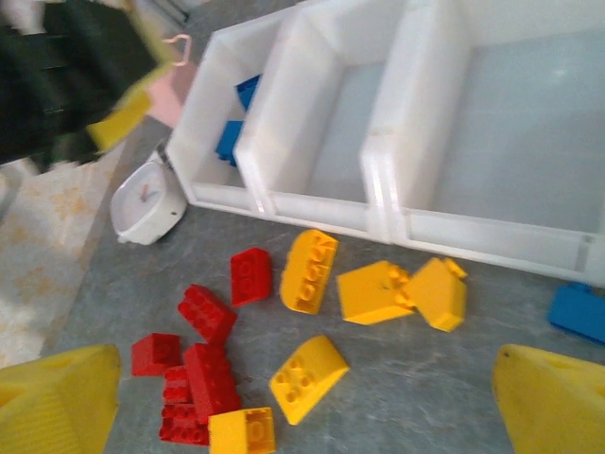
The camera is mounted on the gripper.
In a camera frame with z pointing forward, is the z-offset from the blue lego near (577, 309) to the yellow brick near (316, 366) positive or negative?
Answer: positive
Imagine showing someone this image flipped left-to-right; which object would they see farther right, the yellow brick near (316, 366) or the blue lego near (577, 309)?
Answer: the yellow brick
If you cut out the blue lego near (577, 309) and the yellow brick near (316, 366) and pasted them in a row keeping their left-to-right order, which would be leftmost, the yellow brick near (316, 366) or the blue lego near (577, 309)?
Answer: the yellow brick
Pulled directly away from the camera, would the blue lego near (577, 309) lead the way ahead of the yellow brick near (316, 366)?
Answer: no
